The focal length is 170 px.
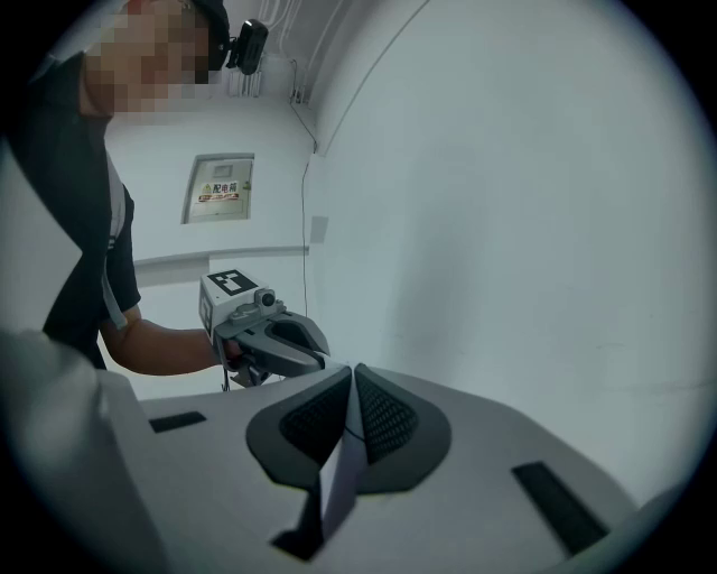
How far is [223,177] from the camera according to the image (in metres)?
0.892

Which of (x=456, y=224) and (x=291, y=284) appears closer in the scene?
(x=456, y=224)

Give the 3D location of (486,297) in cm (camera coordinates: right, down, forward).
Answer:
(25.7, 2.5, 29.2)

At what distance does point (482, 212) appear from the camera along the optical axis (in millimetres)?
280

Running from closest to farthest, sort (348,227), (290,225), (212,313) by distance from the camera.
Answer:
1. (212,313)
2. (348,227)
3. (290,225)

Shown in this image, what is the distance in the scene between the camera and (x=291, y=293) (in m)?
1.084

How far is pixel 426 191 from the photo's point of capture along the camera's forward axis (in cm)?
39.3

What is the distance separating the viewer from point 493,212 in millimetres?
260

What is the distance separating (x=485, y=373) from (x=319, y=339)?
1.160 feet

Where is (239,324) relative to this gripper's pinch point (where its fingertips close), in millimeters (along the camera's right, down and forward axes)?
(-137, -5, 71)

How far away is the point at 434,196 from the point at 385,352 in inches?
20.58

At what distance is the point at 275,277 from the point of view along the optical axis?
1.042 m

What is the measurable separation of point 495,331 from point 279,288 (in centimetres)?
110.9

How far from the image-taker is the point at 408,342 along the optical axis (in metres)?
0.495

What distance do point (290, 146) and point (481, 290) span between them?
1.579 metres

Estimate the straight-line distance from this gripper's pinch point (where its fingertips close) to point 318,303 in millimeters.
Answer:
1085

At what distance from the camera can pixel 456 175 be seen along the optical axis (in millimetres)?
311

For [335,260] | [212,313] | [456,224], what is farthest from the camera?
[335,260]

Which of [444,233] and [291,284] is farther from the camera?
[291,284]

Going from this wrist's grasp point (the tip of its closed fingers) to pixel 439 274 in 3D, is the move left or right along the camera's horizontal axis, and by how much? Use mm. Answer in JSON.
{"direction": "right", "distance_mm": 205}

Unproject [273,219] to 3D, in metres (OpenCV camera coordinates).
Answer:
(-0.564, -0.438, 1.017)

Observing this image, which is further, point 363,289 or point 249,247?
point 249,247

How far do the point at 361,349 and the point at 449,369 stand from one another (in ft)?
1.424

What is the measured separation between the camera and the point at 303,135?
112.3cm

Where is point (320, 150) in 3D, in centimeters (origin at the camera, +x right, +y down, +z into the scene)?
(-28.3, -100.7, 106.0)

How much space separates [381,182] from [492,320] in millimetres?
541

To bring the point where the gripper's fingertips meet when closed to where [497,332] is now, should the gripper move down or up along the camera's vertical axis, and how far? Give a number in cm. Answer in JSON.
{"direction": "down", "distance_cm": 4.0}
